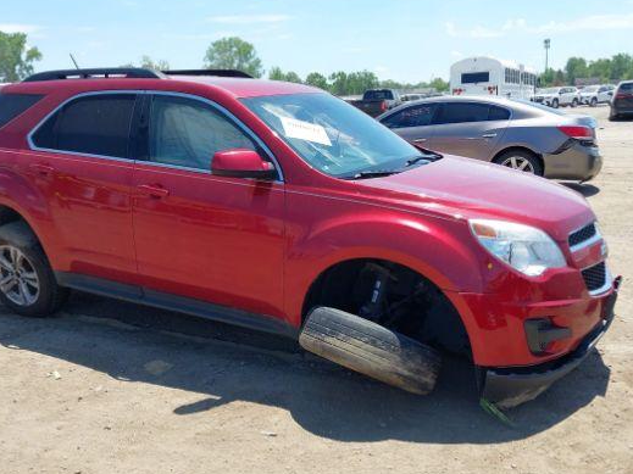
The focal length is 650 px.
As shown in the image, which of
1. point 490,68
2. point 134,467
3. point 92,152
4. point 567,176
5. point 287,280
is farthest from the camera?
point 490,68

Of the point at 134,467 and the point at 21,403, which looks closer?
the point at 134,467

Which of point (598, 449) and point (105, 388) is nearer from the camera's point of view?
point (598, 449)

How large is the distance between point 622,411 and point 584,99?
54.0 meters

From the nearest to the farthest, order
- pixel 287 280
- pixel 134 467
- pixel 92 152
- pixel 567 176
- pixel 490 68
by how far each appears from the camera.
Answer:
pixel 134 467 < pixel 287 280 < pixel 92 152 < pixel 567 176 < pixel 490 68

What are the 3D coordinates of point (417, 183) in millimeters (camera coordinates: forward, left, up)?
(3780, -590, 313)

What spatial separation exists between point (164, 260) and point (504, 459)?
2.41 m

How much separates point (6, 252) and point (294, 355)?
2.52m

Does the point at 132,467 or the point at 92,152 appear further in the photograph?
the point at 92,152

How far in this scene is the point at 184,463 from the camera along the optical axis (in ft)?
10.5

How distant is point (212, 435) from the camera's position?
3.44 meters

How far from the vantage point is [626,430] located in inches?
134

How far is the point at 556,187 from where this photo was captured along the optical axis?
166 inches

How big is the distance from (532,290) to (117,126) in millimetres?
2986

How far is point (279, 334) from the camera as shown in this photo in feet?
13.1

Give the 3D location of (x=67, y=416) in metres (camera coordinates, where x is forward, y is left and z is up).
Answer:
(3.70, 1.42, -1.03)

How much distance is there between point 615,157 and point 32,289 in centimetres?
1299

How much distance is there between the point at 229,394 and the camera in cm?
388

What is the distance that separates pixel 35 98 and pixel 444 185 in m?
3.27

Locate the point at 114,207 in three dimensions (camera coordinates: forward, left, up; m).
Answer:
(4.41, 1.38, 0.20)

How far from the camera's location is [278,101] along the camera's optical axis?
171 inches

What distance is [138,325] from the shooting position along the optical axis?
5067 mm

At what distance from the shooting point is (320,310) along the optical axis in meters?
3.66
